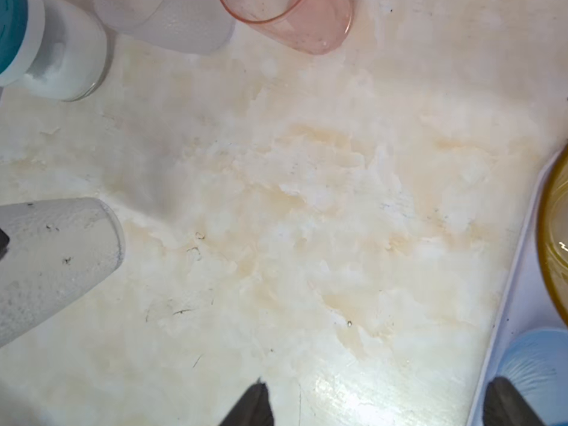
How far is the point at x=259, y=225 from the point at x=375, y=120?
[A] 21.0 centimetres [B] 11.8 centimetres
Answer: B
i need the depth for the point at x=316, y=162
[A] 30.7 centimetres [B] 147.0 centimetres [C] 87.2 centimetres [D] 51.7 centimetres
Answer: A
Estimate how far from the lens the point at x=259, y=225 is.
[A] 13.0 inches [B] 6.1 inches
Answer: A
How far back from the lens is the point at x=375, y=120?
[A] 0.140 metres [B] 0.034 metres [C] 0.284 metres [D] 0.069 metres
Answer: C
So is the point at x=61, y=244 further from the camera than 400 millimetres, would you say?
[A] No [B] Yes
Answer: A
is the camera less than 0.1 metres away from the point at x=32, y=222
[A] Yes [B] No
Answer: B
